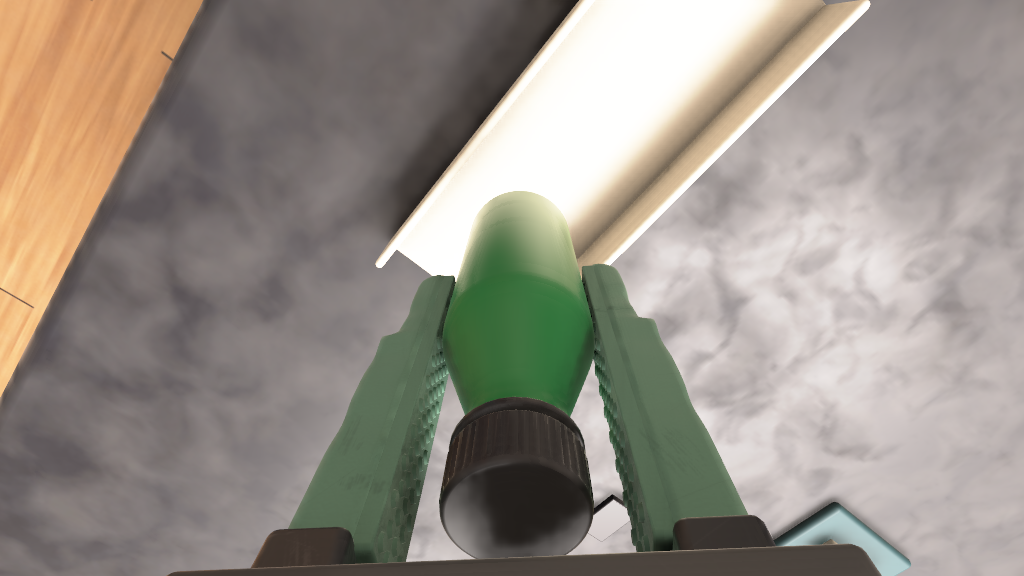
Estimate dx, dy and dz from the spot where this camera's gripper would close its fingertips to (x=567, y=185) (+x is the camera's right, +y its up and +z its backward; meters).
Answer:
(0.026, 0.054, -0.097)

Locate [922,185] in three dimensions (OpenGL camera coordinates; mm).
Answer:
(210, 52, -265)

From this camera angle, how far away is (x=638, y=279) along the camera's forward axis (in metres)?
0.290

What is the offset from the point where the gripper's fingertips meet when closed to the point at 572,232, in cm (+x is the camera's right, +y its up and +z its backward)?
(3.0, 3.1, -10.8)

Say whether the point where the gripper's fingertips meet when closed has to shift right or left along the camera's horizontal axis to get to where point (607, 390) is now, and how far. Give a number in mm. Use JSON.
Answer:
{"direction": "right", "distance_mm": 18}

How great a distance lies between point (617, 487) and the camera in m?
0.356

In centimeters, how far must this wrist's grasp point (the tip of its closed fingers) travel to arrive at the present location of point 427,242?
12.4

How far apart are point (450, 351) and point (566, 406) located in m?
0.032

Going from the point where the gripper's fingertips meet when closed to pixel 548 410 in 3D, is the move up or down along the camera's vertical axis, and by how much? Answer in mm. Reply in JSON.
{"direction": "down", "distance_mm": 20}

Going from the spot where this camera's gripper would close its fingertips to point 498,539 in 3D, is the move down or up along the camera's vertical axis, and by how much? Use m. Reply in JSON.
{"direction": "down", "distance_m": 0.041}

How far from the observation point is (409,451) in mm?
98

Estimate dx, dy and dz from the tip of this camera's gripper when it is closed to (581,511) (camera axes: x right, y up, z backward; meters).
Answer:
(0.009, -0.035, 0.084)

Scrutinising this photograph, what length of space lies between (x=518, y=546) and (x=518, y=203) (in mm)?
121

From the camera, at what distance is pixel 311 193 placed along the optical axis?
0.895 feet

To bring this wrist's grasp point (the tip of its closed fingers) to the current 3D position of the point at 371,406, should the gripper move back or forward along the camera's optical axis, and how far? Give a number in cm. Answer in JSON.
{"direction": "back", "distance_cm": 6.4}

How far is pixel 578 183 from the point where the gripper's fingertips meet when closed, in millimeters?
116

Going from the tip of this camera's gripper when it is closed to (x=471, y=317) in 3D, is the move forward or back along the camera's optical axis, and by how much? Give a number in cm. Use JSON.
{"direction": "back", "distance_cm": 4.7}

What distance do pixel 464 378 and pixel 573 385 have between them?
0.024 metres

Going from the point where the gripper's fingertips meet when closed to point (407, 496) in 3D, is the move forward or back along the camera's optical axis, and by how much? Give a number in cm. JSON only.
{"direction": "back", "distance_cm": 7.3}

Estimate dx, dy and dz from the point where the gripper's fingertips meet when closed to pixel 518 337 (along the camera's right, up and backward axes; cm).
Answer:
(-0.1, -0.9, 5.7)
